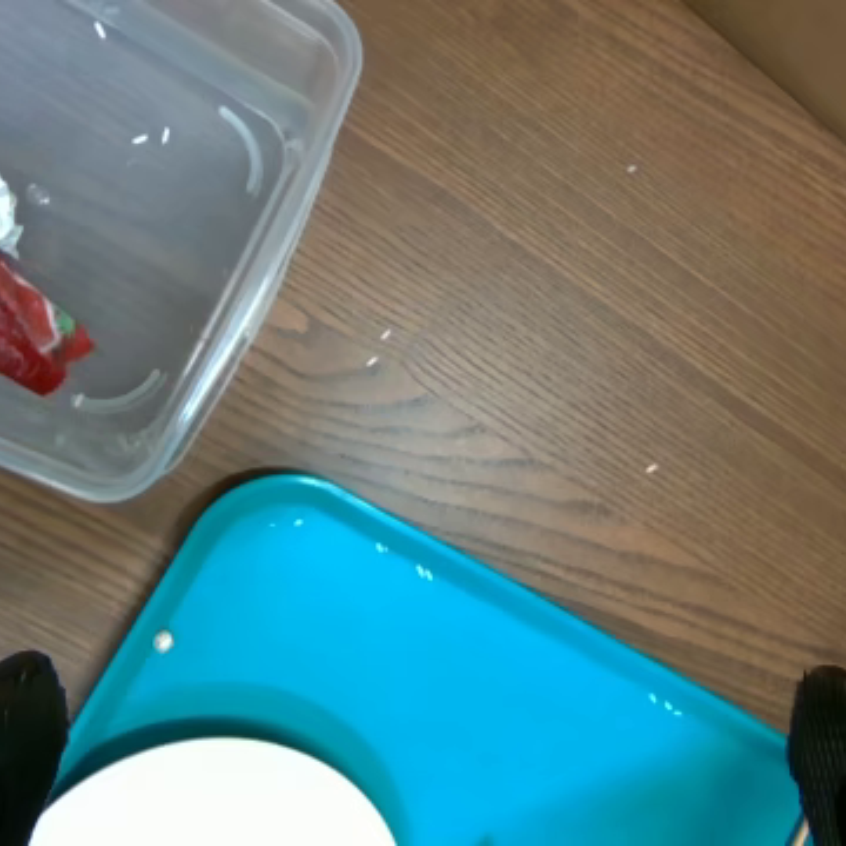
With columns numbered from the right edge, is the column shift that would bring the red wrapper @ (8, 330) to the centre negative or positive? negative
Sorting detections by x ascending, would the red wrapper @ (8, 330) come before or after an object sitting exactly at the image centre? before
